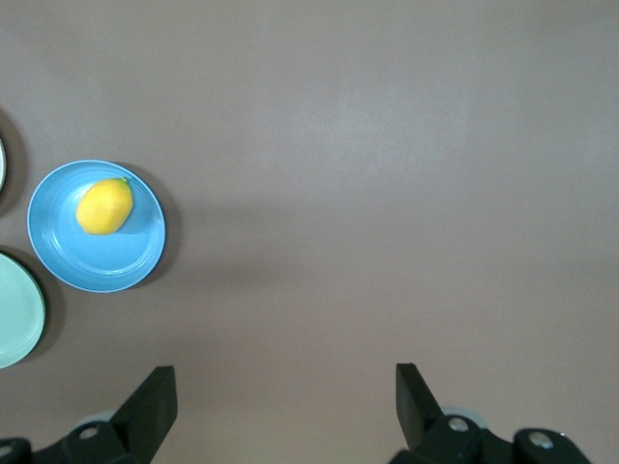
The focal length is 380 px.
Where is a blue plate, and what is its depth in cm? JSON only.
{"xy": [93, 263], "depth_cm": 57.3}
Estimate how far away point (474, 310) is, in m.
0.62
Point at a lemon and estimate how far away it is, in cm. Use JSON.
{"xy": [103, 208], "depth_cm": 50.8}
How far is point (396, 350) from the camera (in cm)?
63.1
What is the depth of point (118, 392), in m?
0.62
